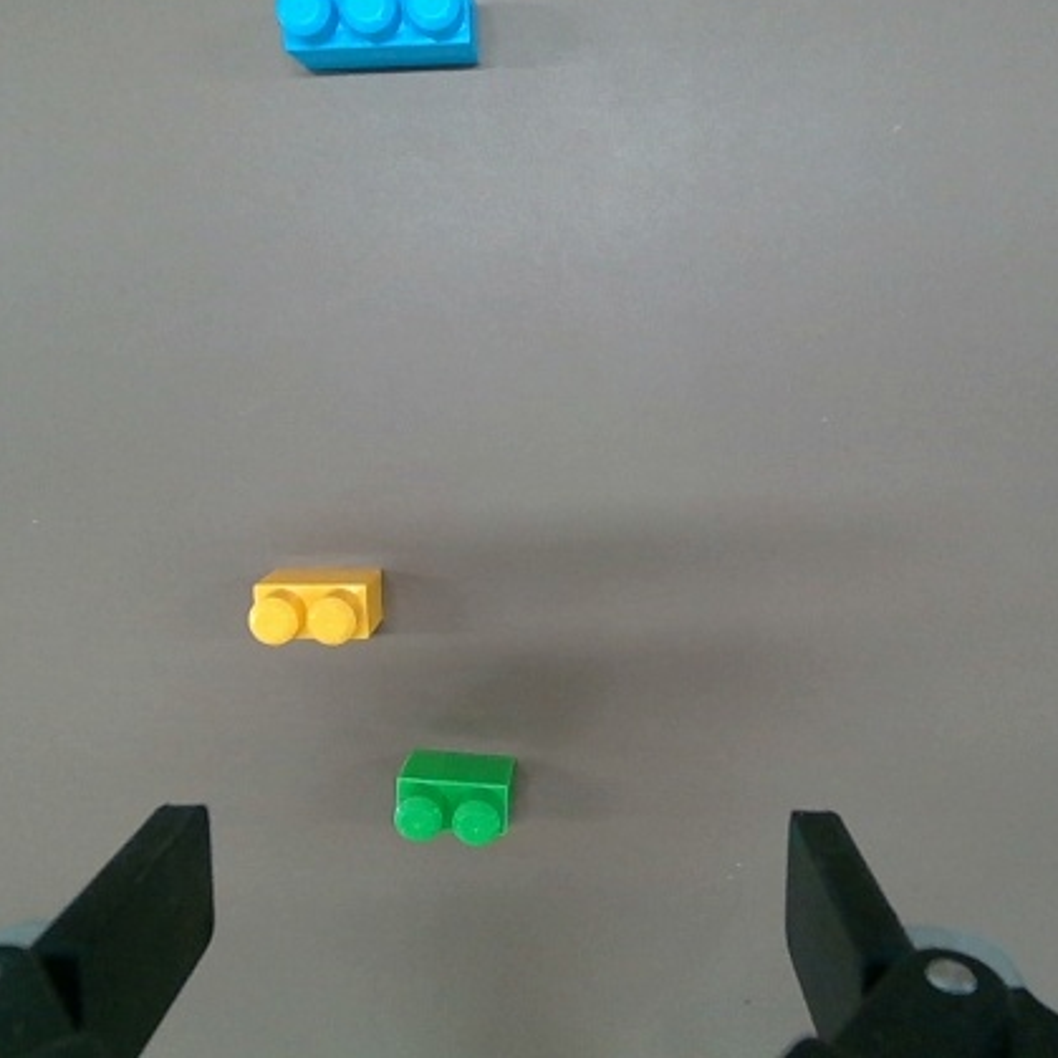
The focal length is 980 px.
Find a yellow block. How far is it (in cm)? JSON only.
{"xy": [324, 604], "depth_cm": 51.8}
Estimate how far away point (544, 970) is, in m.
0.600
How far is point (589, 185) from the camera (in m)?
0.532
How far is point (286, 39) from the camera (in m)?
0.487
